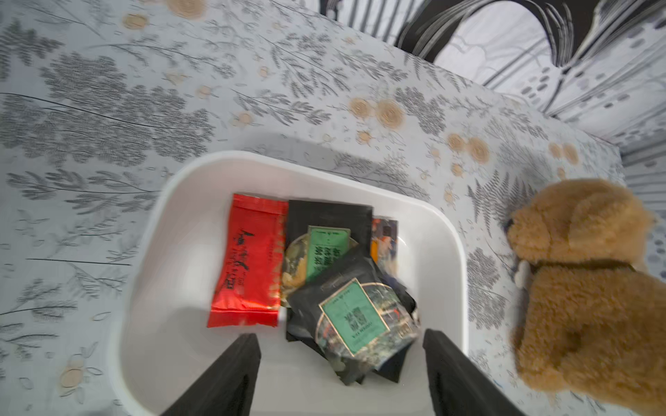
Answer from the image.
Compared with the fingertips, the tan plush toy at pixel (583,281) sits off to the side by 0.267 m right.
Relative to my fingers, the green label at pixel (354,321) is on my right.
The green label at pixel (354,321) is at a depth of 0.197 m.
